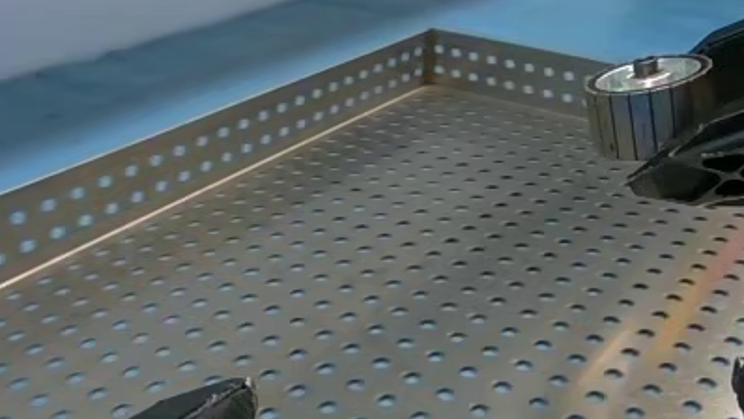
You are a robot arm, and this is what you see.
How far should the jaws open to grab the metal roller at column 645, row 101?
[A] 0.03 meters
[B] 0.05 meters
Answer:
[A]
